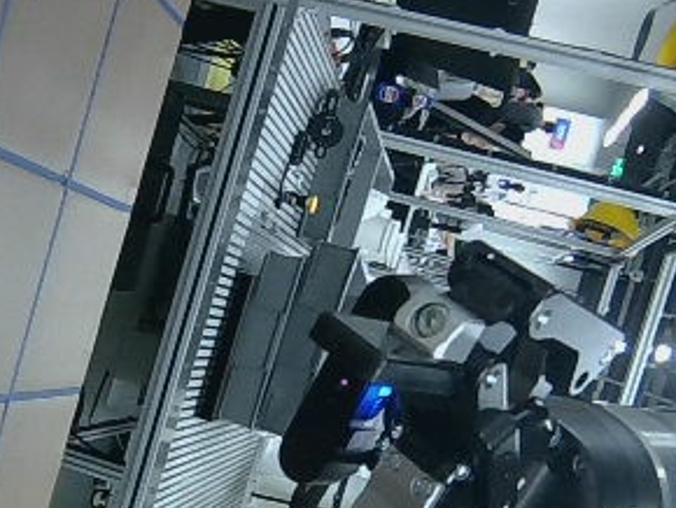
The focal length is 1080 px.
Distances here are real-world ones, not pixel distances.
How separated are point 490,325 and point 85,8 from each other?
34.29 inches

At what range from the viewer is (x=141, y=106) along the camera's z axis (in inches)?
51.27

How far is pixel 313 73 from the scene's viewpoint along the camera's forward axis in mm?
2341

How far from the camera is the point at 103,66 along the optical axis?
116.1 centimetres

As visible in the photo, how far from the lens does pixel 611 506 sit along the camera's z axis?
0.341 meters

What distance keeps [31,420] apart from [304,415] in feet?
2.903

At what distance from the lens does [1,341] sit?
3.492 feet

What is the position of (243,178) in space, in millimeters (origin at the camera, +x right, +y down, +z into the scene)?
(-173, -137, 1991)

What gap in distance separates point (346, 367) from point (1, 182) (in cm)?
70.2

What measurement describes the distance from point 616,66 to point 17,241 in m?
1.185

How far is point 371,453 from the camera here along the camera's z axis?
402 mm

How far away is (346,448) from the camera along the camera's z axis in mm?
396

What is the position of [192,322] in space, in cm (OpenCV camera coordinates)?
(-26.1, 12.2, 193.3)

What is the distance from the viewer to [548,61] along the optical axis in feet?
6.206

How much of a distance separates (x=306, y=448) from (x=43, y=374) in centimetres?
86.9

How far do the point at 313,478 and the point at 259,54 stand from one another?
65.29 inches

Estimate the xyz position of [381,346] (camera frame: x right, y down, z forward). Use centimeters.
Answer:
(1.2, 2.5, 29.9)

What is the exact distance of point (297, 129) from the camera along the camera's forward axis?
2.300m
